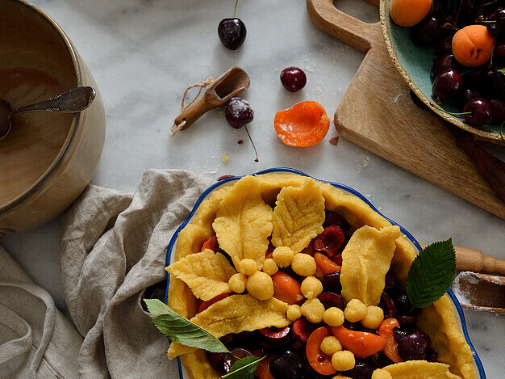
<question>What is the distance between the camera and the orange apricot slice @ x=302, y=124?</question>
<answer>26.9 inches</answer>
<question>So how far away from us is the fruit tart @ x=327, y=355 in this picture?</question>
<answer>22.8 inches</answer>
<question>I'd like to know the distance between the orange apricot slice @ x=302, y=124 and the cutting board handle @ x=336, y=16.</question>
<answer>3.7 inches</answer>
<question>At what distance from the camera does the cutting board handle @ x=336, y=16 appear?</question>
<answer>27.1 inches</answer>
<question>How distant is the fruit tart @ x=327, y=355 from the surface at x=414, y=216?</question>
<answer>6.5 inches</answer>
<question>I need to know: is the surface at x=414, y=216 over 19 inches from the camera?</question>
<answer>yes</answer>
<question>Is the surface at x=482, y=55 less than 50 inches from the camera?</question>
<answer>yes</answer>
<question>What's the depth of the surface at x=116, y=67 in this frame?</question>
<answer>27.7 inches</answer>
